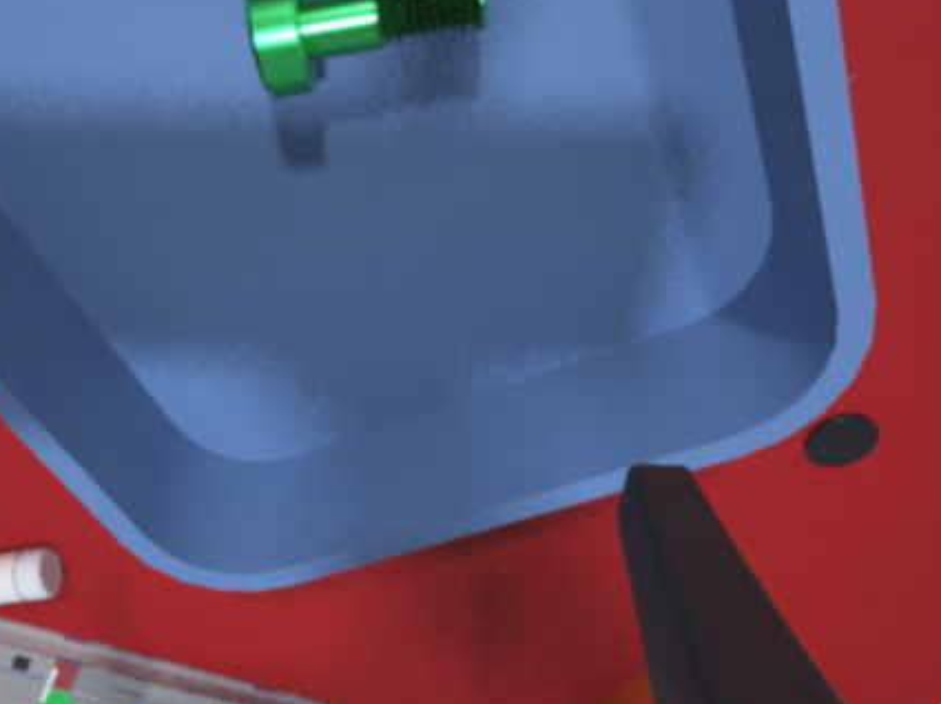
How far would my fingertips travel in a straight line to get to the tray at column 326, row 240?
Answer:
128 millimetres.
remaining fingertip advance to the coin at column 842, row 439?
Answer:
126 millimetres.
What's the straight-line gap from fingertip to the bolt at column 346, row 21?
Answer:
106 millimetres.
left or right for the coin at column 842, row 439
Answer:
Right.
